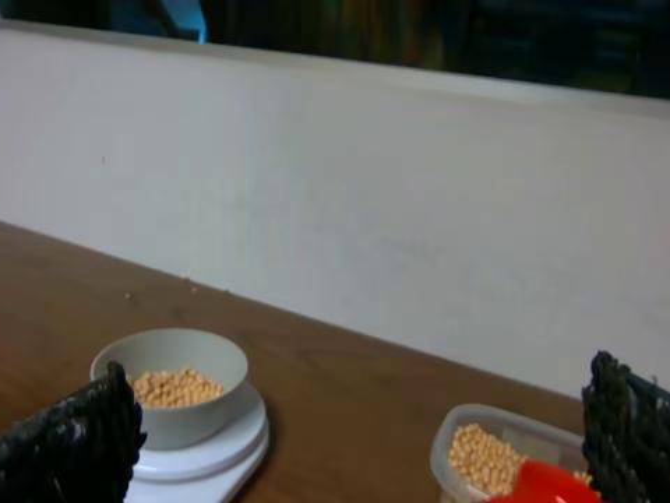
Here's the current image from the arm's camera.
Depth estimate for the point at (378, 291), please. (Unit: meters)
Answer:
0.649 meters
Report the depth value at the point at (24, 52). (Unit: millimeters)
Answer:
794 millimeters
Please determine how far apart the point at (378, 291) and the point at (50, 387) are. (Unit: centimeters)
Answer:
40.4 centimeters
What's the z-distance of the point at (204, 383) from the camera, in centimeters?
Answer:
41.5 centimeters
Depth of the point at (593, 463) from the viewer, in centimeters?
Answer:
8.5 centimeters
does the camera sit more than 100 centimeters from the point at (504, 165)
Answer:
No
